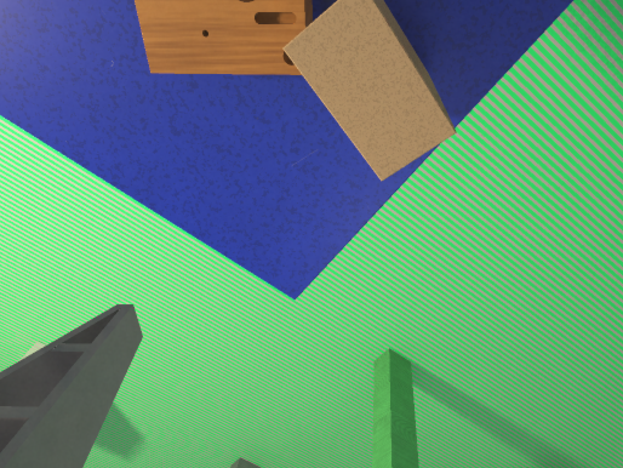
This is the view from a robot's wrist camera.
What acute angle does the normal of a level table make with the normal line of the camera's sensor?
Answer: 31 deg.
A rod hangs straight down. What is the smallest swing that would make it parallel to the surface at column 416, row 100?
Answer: 90 deg.
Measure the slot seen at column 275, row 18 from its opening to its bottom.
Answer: 0.4 in.
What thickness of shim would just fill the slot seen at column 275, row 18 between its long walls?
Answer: 0.4 in.
